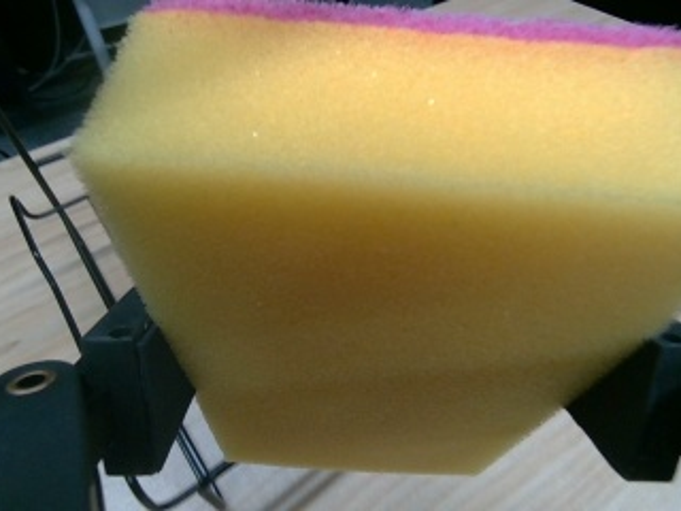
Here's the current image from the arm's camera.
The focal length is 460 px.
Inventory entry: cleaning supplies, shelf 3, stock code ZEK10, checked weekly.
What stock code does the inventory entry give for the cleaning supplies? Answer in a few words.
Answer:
ZEK10
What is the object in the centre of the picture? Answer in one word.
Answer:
Sponge
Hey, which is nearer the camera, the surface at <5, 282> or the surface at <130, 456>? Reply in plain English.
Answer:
The surface at <130, 456>, it seems.
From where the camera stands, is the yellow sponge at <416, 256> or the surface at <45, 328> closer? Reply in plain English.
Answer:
That would be the yellow sponge at <416, 256>.
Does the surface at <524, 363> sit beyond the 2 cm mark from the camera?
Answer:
yep
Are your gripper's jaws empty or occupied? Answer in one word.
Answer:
Occupied
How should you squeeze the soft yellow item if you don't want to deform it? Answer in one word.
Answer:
Gently
